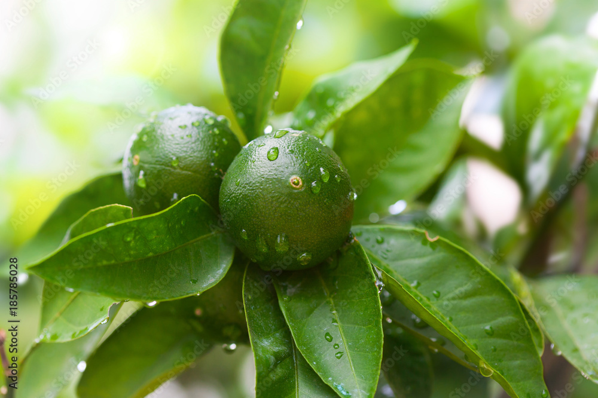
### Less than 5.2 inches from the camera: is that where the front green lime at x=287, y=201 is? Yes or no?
No

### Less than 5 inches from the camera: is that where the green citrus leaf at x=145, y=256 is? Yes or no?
No

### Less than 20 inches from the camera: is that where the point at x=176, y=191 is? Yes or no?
Yes

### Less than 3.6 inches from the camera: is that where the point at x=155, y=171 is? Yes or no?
No

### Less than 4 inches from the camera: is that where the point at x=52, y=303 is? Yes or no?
No

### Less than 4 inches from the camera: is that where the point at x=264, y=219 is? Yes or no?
No

